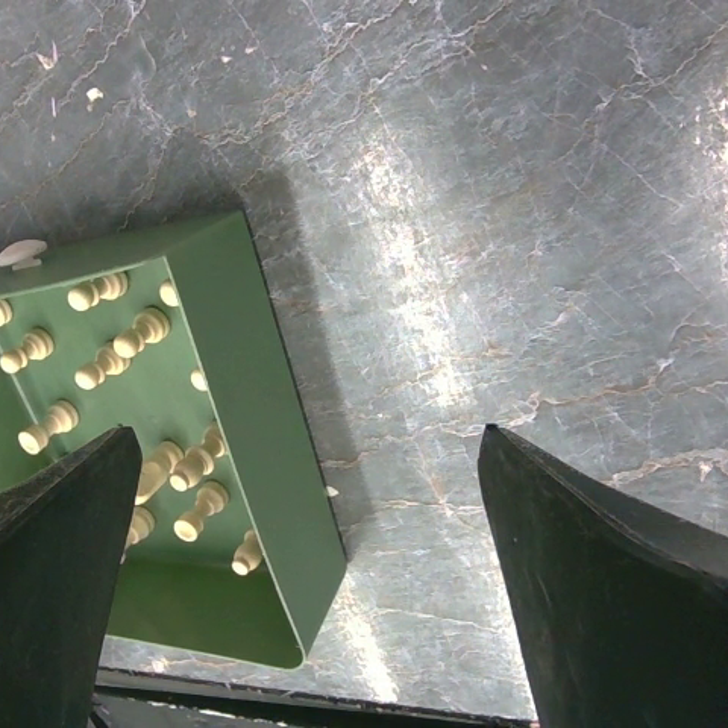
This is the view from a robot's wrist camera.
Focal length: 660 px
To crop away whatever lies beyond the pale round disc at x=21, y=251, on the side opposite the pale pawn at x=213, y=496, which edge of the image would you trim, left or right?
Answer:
Left.
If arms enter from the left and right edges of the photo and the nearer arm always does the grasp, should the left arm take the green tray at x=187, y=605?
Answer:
Yes.
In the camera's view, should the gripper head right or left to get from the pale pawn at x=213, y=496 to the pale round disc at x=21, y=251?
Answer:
Left.
